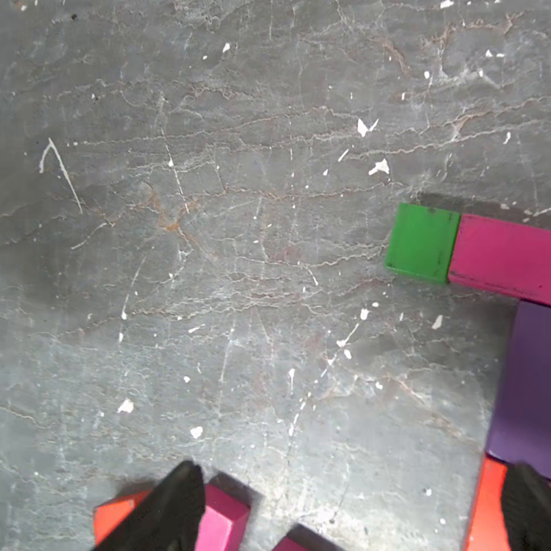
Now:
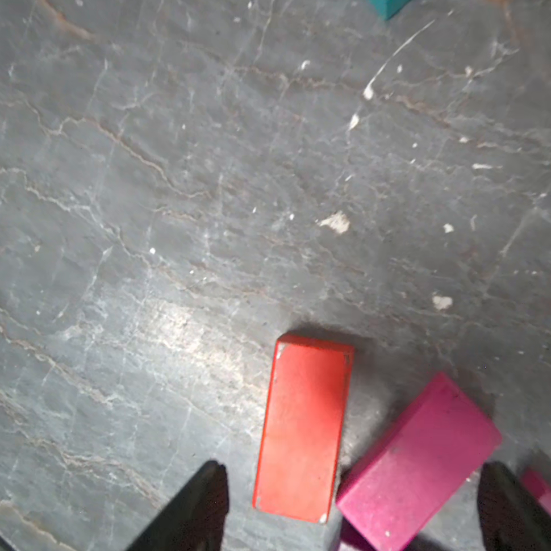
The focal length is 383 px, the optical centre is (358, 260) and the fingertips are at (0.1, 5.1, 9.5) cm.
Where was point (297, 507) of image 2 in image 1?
out of view
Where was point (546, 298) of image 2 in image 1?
[255, 399]
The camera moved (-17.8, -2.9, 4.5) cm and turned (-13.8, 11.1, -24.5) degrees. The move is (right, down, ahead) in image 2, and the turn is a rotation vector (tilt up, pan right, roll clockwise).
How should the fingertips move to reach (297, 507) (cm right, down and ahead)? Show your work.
In image 1: out of view, so can't triangulate
Depth by eye ~ 14.1 cm
Right of the camera ~ -2.2 cm
Down from the camera ~ 8.5 cm
Offset = (right, down, depth) - fingertips = (-2.2, 8.5, 14.1) - (0.1, 5.1, 9.5) = (-2.3, 3.4, 4.6) cm
Is that point where the fingertips would close? no
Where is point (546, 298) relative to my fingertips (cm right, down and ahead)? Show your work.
In image 1: (255, 399)
Lens distortion: small
Without the rotation = (255, 399) rotated by (13.8, -11.1, 24.5) degrees = (146, 239)
Disparity in x = 146 - 546 = -400 px
Pixels from centre = 146 - 358 = -212 px
Depth = (focal length * move right - pixels from centre * move ahead) / disparity = (383 * (-17.8) - (-212) * 4.5) / (-400) = (-6817.4 - (-954)) / (-400) = -5863.4 / (-400) = 14.7 cm
Right of the camera = (x - centre x) * depth / focal length = (546 - 358) * 14.7 / 383 = 7.2 cm
Down from the camera = (y - centre y) * depth / focal length = (298 - 260) * 14.7 / 383 = 1.5 cm
Offset = (right, down, depth) - fingertips = (7.2, 1.5, 14.7) - (0.1, 5.1, 9.5) = (7.1, -3.6, 5.2) cm
Is that point where the fingertips would close? no
